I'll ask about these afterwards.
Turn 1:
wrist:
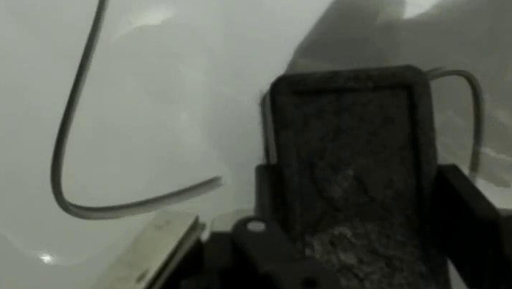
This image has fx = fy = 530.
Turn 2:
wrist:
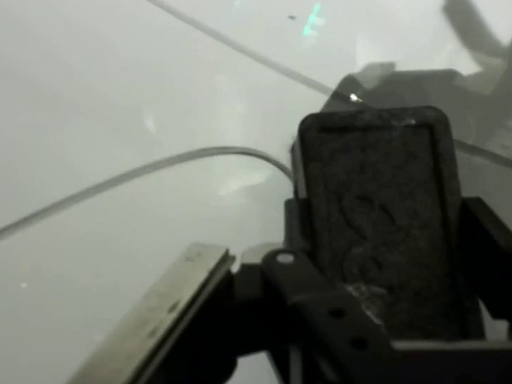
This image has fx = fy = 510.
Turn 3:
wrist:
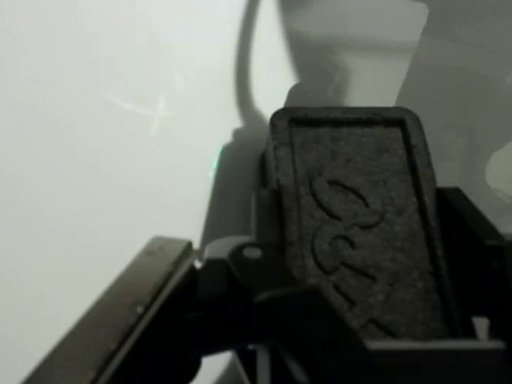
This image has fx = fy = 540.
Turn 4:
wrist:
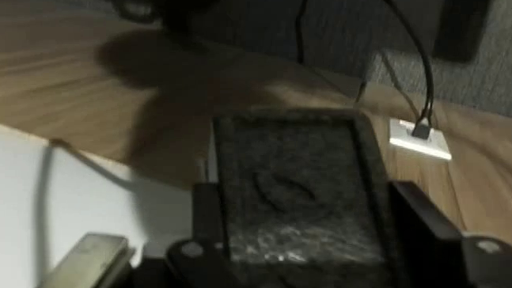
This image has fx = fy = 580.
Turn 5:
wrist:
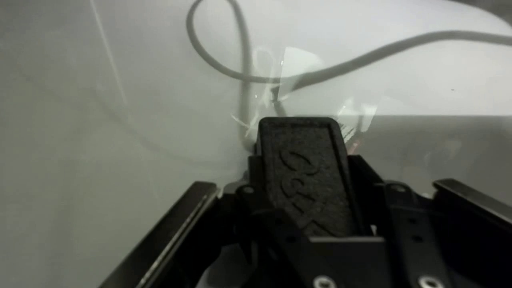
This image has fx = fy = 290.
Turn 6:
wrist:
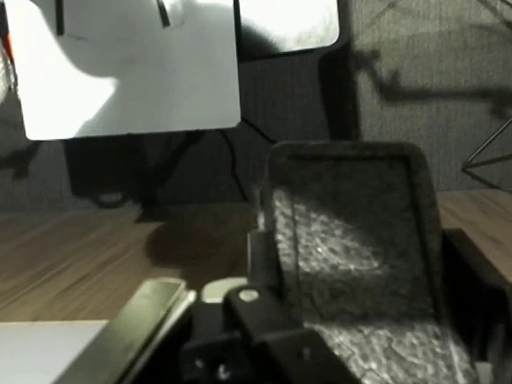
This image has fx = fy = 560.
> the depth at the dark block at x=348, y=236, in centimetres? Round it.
16
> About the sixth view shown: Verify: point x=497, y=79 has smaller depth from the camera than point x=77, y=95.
No
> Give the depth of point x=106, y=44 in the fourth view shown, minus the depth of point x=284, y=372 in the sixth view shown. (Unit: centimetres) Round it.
93
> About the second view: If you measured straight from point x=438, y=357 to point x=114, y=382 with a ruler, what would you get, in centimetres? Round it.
6
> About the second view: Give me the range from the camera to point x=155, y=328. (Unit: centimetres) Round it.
10
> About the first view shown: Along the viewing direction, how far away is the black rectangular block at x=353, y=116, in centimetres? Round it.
16
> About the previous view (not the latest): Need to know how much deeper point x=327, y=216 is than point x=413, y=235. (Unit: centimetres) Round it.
5
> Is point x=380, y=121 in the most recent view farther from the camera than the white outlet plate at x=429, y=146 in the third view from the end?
Yes
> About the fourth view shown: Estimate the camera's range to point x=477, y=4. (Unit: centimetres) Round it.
126
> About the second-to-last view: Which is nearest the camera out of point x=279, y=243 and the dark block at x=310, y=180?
point x=279, y=243
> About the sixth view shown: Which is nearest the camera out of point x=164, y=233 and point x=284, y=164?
point x=284, y=164
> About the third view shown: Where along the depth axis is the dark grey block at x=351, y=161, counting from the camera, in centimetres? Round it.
17
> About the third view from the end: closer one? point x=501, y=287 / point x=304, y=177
point x=501, y=287
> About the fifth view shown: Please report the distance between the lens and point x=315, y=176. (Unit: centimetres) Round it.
15
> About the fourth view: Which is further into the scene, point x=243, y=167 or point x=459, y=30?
point x=459, y=30
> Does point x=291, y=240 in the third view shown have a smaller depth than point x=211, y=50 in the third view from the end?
Yes
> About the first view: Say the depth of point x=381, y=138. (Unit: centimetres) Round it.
16
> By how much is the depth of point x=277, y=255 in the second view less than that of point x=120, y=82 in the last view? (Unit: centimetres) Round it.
62
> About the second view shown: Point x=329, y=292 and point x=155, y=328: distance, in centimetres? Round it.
3
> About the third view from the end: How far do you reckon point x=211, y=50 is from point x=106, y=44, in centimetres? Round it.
27
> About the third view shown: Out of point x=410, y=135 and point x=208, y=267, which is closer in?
point x=208, y=267
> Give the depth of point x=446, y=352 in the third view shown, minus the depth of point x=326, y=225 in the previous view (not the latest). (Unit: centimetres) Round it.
-4
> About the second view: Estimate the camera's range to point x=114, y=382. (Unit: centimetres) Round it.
9
